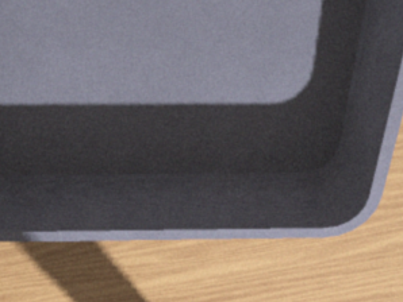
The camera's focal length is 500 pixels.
**Question:** how far away is the bin near (122,44) from the camera in this shot
A: 25.3 cm
B: 11.9 cm
**Answer:** A

**Question:** Which is further into the scene, the surface at (380,228) or the surface at (167,200)?
A: the surface at (167,200)
B: the surface at (380,228)
**Answer:** B

**Question:** Is the surface at (116,135) in front of the surface at (45,295), as seen from the camera?
A: Yes
B: No
**Answer:** A

**Question:** Could you work out the distance between the bin near (122,44) and the surface at (45,295)?
A: 5.2 cm
B: 18.8 cm
C: 9.9 cm
**Answer:** B

**Question:** In this image, is the surface at (310,31) over 40 cm away from the camera?
A: No
B: Yes
**Answer:** A

**Question:** What depth would a depth sensor at the camera report for the surface at (137,132)?
A: 16.5 cm
B: 46.6 cm
C: 27.7 cm
D: 78.3 cm
**Answer:** C

**Question:** Depth reading at the surface at (54,189)?
A: 12.8 cm
B: 6.0 cm
C: 27.4 cm
**Answer:** C

